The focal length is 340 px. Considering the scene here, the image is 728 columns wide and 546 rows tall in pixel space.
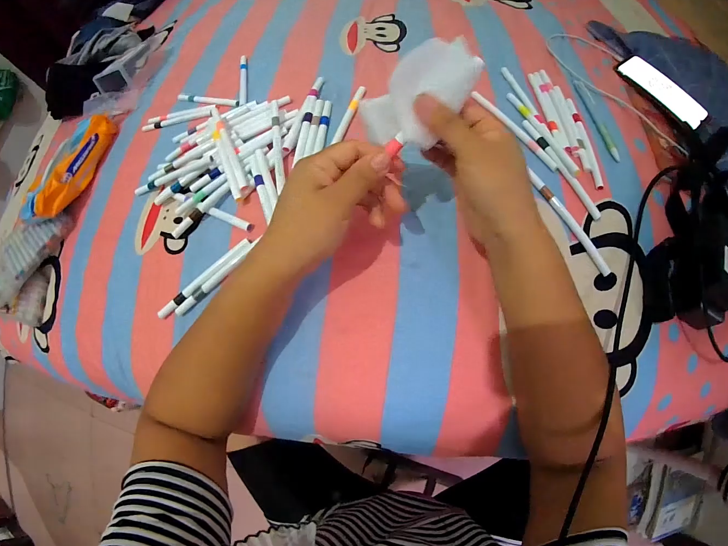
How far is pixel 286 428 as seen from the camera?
30.7 cm

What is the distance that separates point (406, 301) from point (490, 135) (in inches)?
5.95

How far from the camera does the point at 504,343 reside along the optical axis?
10.55 inches

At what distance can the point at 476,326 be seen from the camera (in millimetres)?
274

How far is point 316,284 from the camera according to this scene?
0.980ft

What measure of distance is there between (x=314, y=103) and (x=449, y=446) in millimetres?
396

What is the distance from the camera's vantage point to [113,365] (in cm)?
31.4

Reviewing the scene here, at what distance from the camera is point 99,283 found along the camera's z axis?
1.081ft

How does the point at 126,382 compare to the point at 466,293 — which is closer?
the point at 466,293

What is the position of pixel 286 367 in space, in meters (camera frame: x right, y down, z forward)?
(-0.070, 0.086, 0.292)

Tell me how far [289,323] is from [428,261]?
13.5 cm

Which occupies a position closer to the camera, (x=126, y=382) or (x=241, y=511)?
(x=126, y=382)

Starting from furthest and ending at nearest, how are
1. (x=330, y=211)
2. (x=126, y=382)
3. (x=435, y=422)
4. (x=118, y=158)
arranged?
(x=118, y=158), (x=126, y=382), (x=435, y=422), (x=330, y=211)

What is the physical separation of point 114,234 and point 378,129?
0.358 meters

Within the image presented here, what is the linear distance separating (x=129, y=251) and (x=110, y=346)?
0.396 ft

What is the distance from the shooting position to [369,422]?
0.931 feet

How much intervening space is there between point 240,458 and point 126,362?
0.858ft

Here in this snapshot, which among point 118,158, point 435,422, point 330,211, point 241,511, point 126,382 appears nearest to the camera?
point 330,211

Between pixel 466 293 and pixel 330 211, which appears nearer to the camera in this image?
pixel 330 211

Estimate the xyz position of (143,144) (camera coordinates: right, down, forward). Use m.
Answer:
(-0.322, -0.202, 0.398)

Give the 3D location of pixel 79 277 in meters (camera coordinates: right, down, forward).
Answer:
(-0.387, -0.001, 0.339)

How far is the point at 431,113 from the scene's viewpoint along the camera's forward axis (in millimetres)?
208

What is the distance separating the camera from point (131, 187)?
14.51 inches
